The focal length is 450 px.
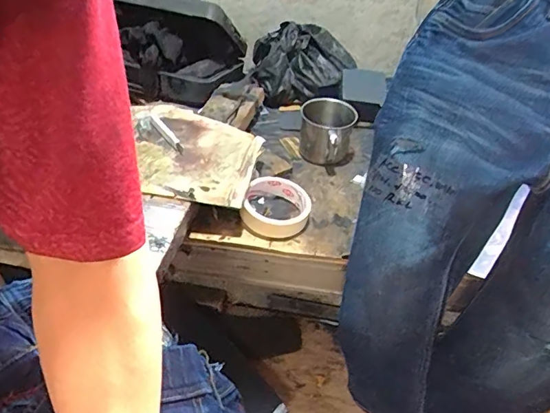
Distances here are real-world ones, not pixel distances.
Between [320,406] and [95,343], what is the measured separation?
43.56 inches

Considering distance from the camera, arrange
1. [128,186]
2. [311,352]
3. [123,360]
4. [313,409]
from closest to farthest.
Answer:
[128,186] → [123,360] → [313,409] → [311,352]

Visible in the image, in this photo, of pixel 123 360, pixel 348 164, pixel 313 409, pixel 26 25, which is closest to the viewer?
pixel 26 25

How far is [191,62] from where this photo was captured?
79.1cm

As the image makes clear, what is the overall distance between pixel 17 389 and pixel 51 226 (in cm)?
16.2

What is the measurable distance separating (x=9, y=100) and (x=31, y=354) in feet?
0.745

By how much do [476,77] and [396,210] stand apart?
15.5cm

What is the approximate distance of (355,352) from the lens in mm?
627

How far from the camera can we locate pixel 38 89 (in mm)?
221

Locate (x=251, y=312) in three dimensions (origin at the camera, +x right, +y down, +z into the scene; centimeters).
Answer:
(-7.7, 34.4, 146.9)

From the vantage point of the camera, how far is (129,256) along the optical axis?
0.936 ft

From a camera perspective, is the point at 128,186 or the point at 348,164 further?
the point at 348,164

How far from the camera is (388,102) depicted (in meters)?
0.504

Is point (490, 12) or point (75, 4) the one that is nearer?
point (75, 4)

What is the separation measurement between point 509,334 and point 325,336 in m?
0.940

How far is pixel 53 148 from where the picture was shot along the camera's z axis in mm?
240

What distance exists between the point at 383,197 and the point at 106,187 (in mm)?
314

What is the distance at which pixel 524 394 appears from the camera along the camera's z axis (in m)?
0.540

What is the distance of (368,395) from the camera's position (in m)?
0.681

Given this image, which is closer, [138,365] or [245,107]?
[138,365]

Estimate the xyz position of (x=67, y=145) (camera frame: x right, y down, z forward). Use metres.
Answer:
(-0.110, -0.032, 0.241)

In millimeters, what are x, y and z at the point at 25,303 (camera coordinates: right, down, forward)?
(-229, 90, 417)

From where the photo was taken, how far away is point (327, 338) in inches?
54.89
